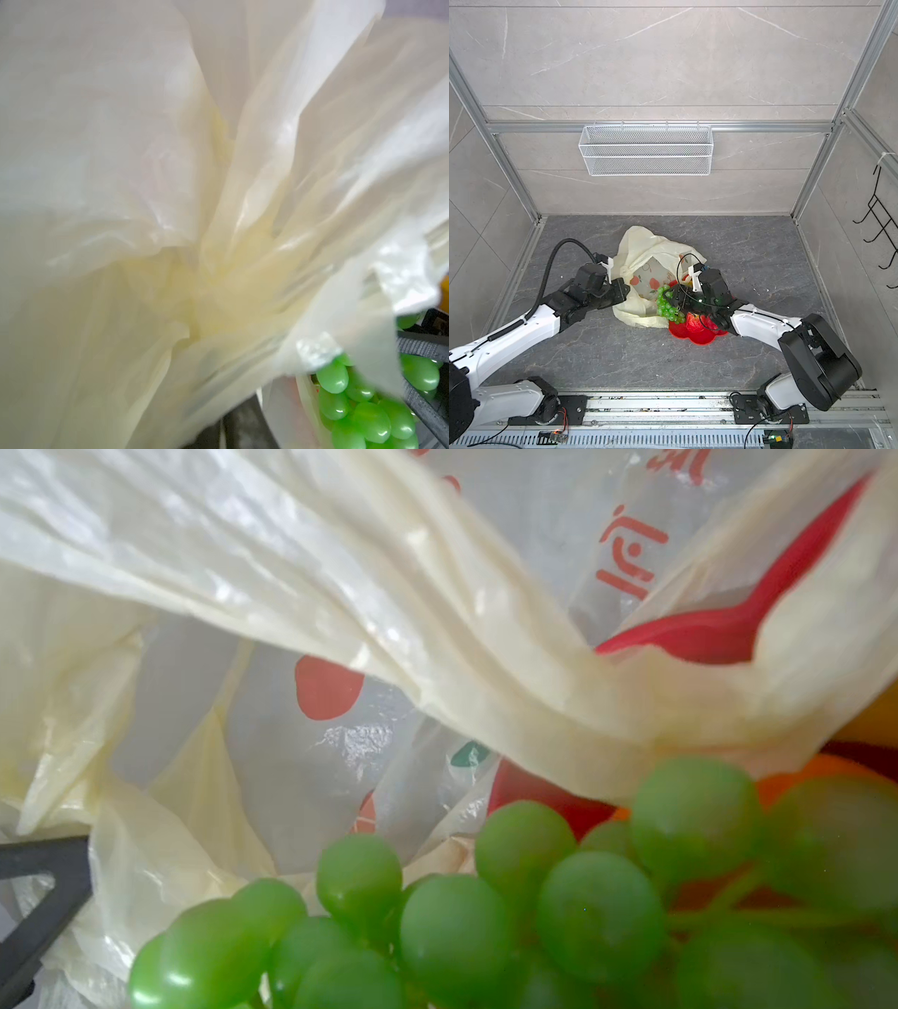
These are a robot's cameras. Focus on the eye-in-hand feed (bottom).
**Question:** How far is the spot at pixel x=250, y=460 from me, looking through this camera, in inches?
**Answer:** 2.1 inches from the camera.

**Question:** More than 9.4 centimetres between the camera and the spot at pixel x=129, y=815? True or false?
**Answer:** True.

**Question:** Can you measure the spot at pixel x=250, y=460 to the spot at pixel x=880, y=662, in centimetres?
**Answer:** I'd say 8.3 centimetres.

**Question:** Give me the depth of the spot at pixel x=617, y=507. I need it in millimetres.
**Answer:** Looks like 187 millimetres.

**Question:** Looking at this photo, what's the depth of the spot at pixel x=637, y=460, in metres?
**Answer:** 0.185 metres or so.

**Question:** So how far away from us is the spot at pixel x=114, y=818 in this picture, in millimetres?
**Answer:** 145 millimetres from the camera.

